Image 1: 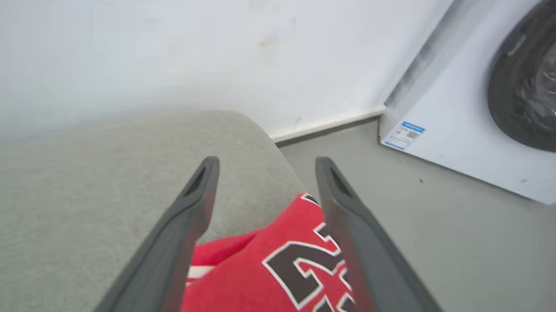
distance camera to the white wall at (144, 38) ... 356 millimeters.
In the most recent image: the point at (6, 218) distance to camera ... 187 millimeters.
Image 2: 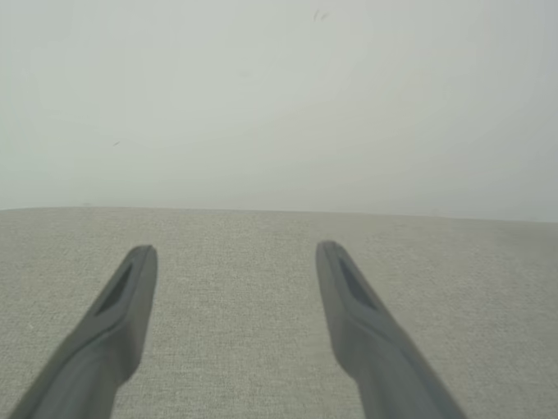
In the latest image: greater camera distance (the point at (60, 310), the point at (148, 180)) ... The point at (148, 180).
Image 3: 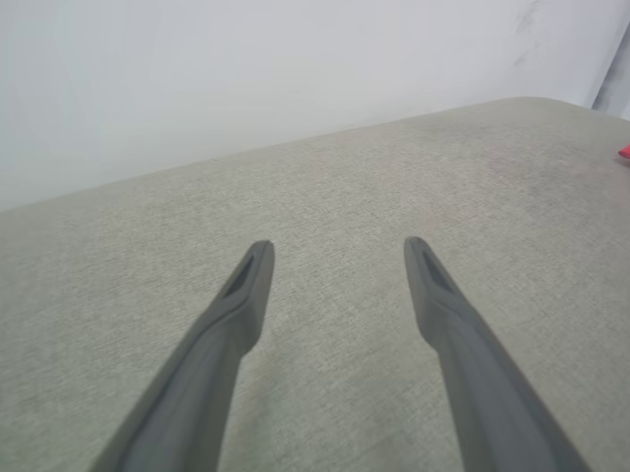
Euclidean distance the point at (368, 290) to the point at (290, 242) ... 69 millimeters.
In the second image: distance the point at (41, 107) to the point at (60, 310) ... 442 millimeters.
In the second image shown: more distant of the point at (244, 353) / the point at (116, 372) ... The point at (244, 353).
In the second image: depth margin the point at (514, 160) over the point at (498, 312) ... 384 millimeters.
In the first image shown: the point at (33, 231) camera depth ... 187 millimeters.
